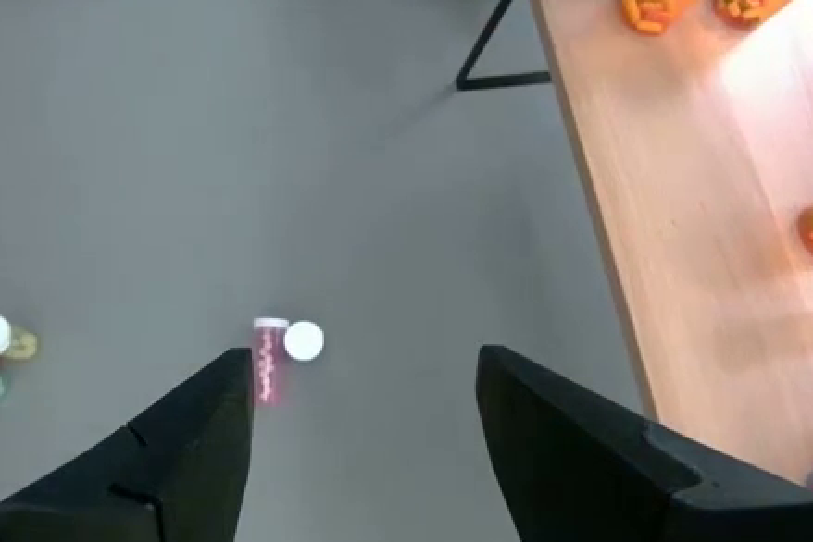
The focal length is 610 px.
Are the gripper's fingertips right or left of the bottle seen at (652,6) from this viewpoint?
Left

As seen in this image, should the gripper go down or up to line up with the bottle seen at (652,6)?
Up

